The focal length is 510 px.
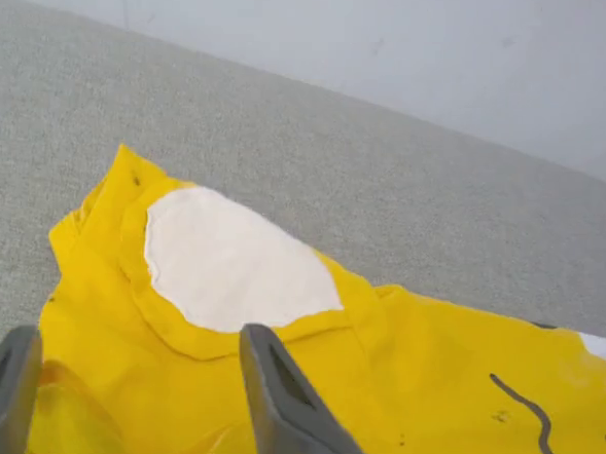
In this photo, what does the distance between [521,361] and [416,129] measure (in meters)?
0.224

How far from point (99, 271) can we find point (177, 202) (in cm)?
4.3

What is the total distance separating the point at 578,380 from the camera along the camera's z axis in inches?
9.95

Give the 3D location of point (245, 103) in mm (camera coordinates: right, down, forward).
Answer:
(-37, -81, 340)

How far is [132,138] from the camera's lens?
256mm

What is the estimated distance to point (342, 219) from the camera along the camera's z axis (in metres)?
0.279

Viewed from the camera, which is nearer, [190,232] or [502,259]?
[190,232]

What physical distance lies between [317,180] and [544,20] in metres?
0.425

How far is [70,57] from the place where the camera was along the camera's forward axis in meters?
0.293

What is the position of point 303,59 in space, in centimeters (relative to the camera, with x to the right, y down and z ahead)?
(-0.2, -17.9, 57.7)

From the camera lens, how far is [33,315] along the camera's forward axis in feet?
0.535

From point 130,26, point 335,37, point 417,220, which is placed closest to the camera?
point 417,220

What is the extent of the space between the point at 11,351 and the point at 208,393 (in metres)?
0.095

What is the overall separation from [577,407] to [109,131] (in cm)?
24.6

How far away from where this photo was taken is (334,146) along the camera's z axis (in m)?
0.341

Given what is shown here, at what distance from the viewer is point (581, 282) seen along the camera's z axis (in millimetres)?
346

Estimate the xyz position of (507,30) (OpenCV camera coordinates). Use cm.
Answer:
(20.2, -20.0, 60.4)

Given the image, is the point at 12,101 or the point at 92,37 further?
the point at 92,37

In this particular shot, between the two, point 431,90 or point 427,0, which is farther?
point 431,90

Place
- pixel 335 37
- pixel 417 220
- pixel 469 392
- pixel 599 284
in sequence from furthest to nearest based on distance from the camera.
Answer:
pixel 335 37 → pixel 599 284 → pixel 417 220 → pixel 469 392

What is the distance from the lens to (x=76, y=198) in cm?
20.8

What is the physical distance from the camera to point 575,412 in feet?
0.793

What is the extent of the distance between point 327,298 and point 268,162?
0.116 metres
